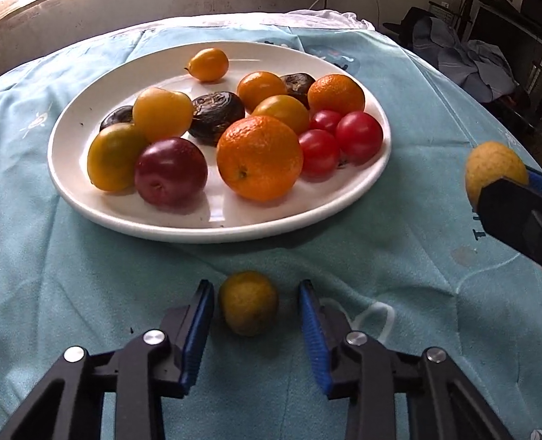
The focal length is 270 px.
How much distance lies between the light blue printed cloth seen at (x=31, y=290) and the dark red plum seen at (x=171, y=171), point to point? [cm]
11.0 cm
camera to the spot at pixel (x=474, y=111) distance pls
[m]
0.274 m
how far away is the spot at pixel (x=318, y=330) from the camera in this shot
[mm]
84 mm
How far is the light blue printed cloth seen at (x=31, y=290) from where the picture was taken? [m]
0.107 m
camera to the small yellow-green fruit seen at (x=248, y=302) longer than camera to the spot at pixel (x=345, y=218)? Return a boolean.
false
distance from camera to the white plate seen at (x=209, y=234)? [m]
0.107 m
